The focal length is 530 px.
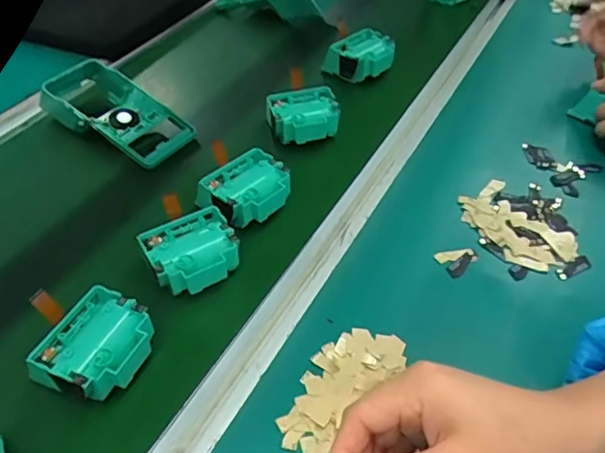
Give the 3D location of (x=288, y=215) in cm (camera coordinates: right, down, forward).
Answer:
(-1.6, -1.2, 59.8)

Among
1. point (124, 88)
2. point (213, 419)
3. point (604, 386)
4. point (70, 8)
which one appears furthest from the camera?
point (70, 8)

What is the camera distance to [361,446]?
11.34 inches

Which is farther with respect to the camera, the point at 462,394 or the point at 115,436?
the point at 115,436

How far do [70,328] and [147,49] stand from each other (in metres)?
0.551

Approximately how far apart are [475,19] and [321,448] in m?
0.662

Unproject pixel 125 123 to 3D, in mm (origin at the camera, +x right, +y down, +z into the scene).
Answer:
(-204, -119, 614)

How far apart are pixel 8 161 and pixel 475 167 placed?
23.96 inches

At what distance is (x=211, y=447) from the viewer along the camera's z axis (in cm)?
36.0

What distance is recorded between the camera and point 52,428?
14.62 inches

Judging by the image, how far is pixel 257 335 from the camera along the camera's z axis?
0.427 metres

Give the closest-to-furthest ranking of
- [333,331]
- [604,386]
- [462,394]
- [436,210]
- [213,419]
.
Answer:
[462,394]
[604,386]
[213,419]
[333,331]
[436,210]

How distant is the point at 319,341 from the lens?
0.421m

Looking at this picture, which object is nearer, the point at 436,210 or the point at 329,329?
the point at 329,329

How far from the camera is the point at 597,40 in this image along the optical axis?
2.313 ft

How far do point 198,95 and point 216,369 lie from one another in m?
0.516

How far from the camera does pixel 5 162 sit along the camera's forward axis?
0.732 metres

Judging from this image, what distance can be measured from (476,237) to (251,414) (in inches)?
10.25

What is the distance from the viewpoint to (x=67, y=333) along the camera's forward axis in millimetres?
390

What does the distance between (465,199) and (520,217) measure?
54mm

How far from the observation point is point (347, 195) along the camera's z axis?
531 mm

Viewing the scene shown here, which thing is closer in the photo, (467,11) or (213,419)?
(213,419)

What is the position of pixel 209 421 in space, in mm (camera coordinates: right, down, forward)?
(-65, 137, 374)
